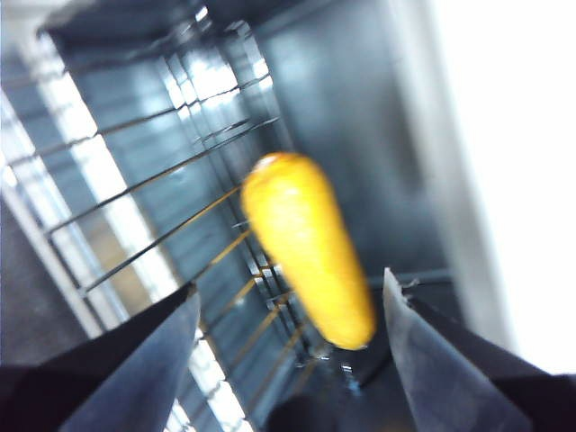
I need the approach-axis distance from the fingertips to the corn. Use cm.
7.9 cm
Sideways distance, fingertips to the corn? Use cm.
0.6 cm to the right
